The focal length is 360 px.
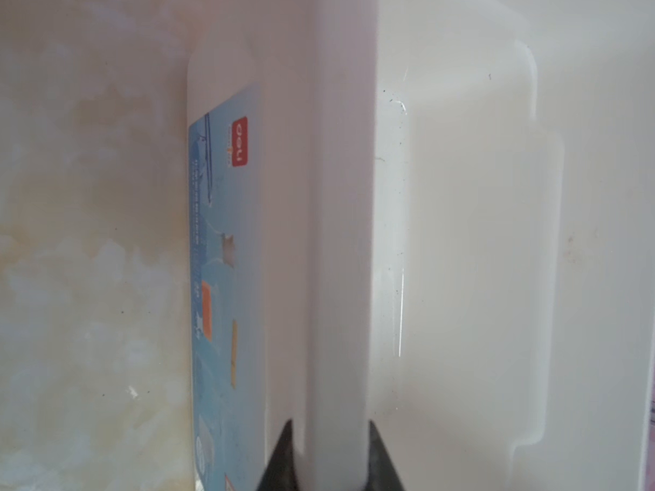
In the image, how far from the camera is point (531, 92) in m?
0.213

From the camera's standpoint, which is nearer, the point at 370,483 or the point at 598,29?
the point at 370,483

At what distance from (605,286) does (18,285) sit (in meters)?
0.311

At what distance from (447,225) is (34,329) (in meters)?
0.260

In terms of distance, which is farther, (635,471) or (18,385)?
(635,471)

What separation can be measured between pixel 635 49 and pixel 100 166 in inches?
10.96

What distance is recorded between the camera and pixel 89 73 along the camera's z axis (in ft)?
0.578

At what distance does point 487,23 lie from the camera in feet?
0.619

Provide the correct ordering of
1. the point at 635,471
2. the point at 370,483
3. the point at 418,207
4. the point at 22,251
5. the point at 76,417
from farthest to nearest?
the point at 418,207 → the point at 635,471 → the point at 76,417 → the point at 22,251 → the point at 370,483

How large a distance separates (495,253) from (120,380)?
0.811ft

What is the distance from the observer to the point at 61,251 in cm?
17.8

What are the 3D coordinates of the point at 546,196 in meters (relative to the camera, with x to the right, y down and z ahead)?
(0.138, -0.029, 0.228)

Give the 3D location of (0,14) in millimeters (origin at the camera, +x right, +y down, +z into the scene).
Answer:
(-143, -94, 154)

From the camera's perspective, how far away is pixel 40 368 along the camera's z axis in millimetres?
178

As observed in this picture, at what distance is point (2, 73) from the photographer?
15.7 cm

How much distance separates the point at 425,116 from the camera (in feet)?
0.875

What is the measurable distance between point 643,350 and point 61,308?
311mm

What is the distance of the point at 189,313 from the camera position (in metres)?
0.221

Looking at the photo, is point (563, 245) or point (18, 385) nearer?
point (18, 385)

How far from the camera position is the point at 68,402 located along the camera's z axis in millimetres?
187

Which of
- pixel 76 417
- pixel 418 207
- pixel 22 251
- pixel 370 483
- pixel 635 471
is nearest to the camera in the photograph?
pixel 370 483

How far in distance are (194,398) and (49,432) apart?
7.0 cm

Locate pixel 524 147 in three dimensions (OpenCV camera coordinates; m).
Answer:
(0.124, -0.058, 0.225)
